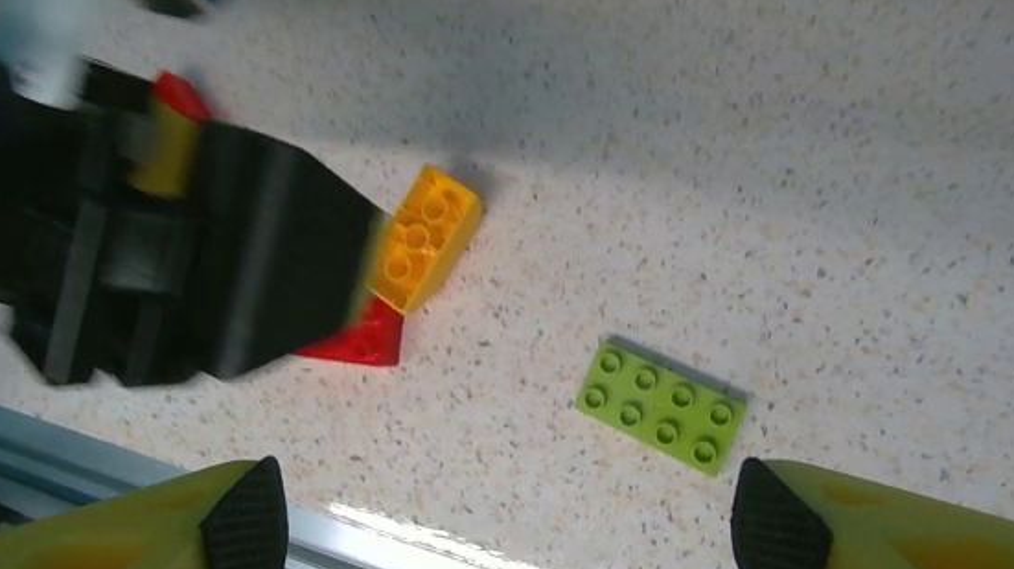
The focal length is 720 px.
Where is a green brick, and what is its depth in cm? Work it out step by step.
Position in the image: (685, 418)
Opposite edges: (588, 376), (730, 440)
Size in the image = √((730 − 588)² + (440 − 376)²) = 156 px
Physical size ≈ 6.2 cm
Distance from the camera = focal length × physical size / size in the image = 720 × 6.2 / 156 = 28.6 cm
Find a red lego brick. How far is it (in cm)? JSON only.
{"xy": [370, 341], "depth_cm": 33.3}
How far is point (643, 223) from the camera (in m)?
0.32
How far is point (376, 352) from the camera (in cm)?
33.2
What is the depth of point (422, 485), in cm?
33.4
